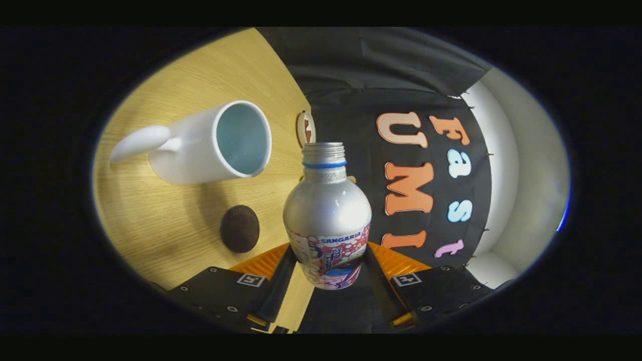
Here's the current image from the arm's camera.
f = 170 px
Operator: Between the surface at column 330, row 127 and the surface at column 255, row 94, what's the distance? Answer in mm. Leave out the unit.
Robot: 684
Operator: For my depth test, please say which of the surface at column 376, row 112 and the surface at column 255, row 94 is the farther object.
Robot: surface at column 376, row 112
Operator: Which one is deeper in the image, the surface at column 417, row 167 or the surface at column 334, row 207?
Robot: surface at column 417, row 167
